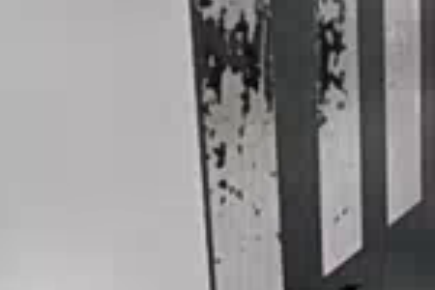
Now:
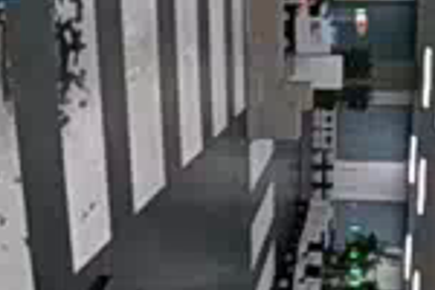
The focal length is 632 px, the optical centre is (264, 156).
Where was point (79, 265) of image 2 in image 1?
[328, 269]
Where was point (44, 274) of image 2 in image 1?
[294, 272]
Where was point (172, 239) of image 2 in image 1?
[425, 259]
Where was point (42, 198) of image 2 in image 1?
[296, 195]
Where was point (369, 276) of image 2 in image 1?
out of view
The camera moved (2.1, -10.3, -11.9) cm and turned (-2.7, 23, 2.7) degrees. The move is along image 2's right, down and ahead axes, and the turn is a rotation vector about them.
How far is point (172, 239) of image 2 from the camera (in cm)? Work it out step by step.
In image 1: (425, 259)
Lens distortion: small
With the camera's turn undone = (425, 259) rotated by (2.7, -23, -2.7) degrees = (171, 225)
Disparity in y = 225 - 239 = -14 px
Pixels from centre = 225 - 156 = 69 px
Depth = (focal length · move down - pixels from centre · move ahead) / disparity = (632 · (-10.3) - 69 · (-11.9)) / (-14) = (-6509.6 - (-821.1)) / (-14) = -5688.5 / (-14) = 406.3 cm
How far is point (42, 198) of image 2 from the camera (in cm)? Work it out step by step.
In image 1: (296, 195)
Lens distortion: small
With the camera's turn undone = (296, 195) rotated by (2.7, -23, -2.7) degrees = (34, 171)
Disparity in y = 171 - 198 = -27 px
Pixels from centre = 171 - 156 = 15 px
Depth = (focal length · move down - pixels from centre · move ahead) / disparity = (632 · (-10.3) - 15 · (-11.9)) / (-27) = (-6509.6 - (-178.5)) / (-27) = -6331.1 / (-27) = 234.5 cm
